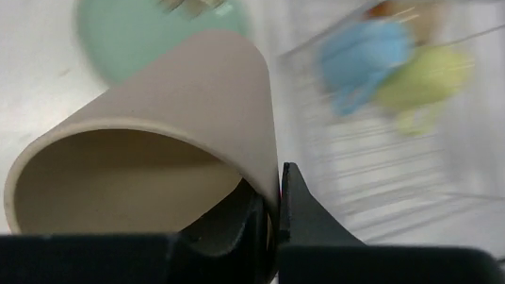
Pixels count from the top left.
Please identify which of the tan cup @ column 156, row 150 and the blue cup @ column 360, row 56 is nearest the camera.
tan cup
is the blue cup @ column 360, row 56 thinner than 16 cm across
Yep.
